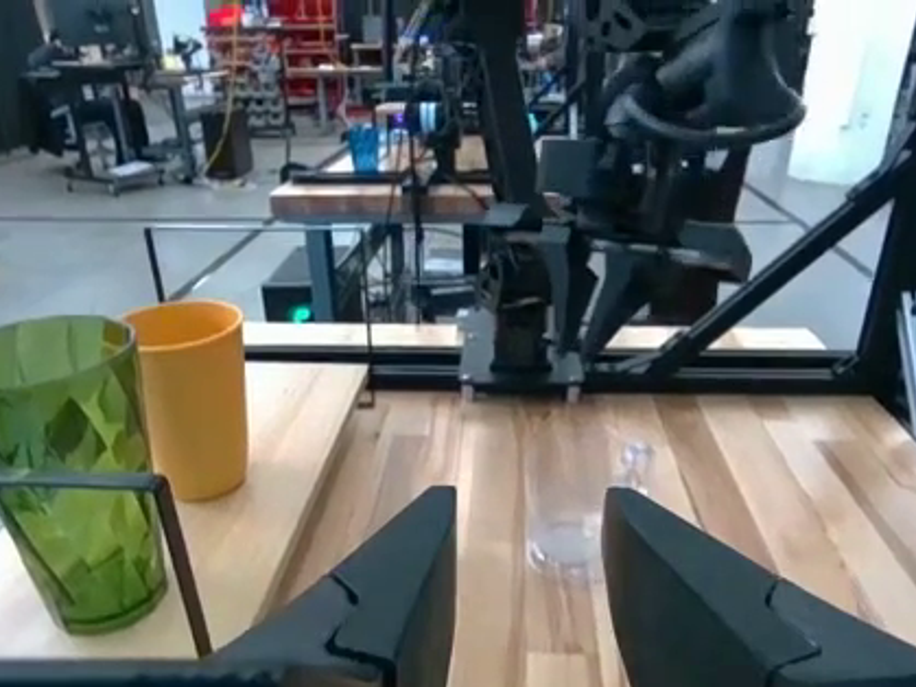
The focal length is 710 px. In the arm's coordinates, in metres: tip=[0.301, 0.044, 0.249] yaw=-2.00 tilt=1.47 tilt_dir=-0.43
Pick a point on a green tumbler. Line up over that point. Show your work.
Green tumbler: pixel (38, 392)
Going straight down, the gripper lands: below the picture
Error right in the picture ≈ -0.206 m
Error up in the picture ≈ 0.190 m
Picture right, in the arm's axes = (cos(yaw), sin(yaw)) = (cos(-2.00), sin(-2.00)) = (-0.416, -0.909)
Picture up, in the arm's axes = (-sin(yaw), cos(yaw)) = (0.909, -0.416)
Move = error right · picture right + error up · picture up = -0.206 · (-0.416, -0.909) + 0.190 · (0.909, -0.416) = (0.258, 0.108) m
New position = tip + move = (0.301, 0.044) + (0.258, 0.108) = (0.559, 0.152) m
Length of the move = √(0.258² + 0.108²) = 0.280 m
Lined up already (within 0.02 m)? 0.280 ≥ 0.02, so no
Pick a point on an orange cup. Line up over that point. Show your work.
Orange cup: pixel (193, 401)
Going straight down, the gripper lands: below the picture
Error right in the picture ≈ -0.194 m
Error up in the picture ≈ 0.313 m
Picture right, in the arm's axes = (cos(yaw), sin(yaw)) = (cos(-2.00), sin(-2.00)) = (-0.416, -0.909)
Picture up, in the arm's axes = (-sin(yaw), cos(yaw)) = (0.909, -0.416)
Move = error right · picture right + error up · picture up = -0.194 · (-0.416, -0.909) + 0.313 · (0.909, -0.416) = (0.365, 0.046) m
New position = tip + move = (0.301, 0.044) + (0.365, 0.046) = (0.666, 0.090) m
Length of the move = √(0.365² + 0.046²) = 0.368 m
Lined up already (within 0.02 m)? 0.368 ≥ 0.02, so no
